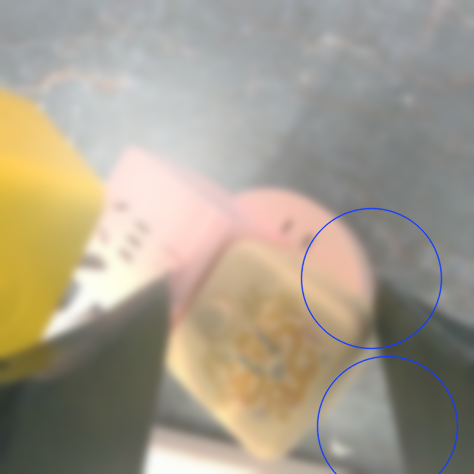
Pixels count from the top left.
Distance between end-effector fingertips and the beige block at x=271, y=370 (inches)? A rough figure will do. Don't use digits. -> one inch
